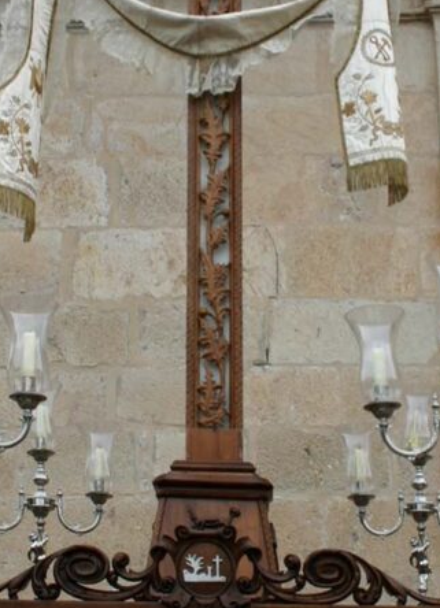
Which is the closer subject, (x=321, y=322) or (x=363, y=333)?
(x=363, y=333)

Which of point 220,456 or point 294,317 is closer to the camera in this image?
point 220,456

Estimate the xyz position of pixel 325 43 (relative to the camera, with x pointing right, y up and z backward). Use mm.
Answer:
(494, 1220, -8043)

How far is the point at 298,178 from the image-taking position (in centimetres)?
785

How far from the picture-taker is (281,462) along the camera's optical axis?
740 cm

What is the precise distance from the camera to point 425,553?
19.4ft

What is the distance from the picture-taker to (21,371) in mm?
5164

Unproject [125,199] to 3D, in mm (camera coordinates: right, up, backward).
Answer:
(-435, 481, -7874)

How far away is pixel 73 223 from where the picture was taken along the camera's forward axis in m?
7.84

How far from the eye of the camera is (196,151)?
5324 mm

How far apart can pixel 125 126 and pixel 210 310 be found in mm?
3031

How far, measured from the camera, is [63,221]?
7.84 metres

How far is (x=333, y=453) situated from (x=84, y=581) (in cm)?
306

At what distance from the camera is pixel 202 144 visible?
536 cm

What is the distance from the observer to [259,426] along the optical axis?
744cm

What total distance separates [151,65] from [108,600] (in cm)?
196

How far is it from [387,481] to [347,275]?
984 mm

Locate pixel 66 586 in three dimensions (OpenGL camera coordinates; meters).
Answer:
(-0.40, -0.74, -4.43)

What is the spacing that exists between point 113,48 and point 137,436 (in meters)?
2.34

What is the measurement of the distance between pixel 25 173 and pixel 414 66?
3198mm
